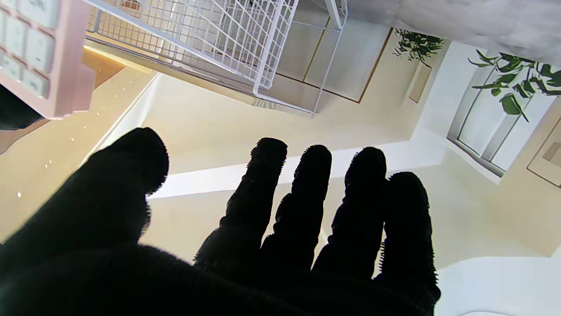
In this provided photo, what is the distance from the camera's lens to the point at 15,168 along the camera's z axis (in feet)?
2.898

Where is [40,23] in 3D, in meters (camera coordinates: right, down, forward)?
(-0.110, -0.065, 0.110)

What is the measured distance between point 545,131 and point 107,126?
3.156ft

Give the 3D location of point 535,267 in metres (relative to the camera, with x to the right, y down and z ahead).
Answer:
(0.452, 0.179, 0.402)

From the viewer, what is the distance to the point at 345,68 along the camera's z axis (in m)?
0.436

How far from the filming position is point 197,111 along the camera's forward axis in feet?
1.797

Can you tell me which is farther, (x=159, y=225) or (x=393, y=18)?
(x=159, y=225)

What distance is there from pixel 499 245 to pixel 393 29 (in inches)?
16.79

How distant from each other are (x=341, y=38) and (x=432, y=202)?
339 mm

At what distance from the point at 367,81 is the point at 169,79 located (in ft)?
1.474

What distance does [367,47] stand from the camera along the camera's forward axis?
42.6 cm

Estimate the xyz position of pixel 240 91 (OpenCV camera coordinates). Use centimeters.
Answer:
(-3.1, -6.6, 22.3)

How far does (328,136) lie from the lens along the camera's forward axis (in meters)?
0.449

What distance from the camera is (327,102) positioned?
44.7cm

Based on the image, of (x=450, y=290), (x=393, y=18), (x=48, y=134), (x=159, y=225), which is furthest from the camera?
(x=48, y=134)

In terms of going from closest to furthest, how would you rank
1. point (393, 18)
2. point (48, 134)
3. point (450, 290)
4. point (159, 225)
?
point (393, 18)
point (450, 290)
point (159, 225)
point (48, 134)

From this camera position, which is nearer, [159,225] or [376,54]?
[376,54]

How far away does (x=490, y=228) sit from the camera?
422 millimetres

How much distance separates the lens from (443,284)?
44.8 centimetres

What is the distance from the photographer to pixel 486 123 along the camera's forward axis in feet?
1.377

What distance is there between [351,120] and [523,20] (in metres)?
0.238

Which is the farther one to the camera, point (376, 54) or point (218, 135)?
point (218, 135)

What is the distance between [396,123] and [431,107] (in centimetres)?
6.7
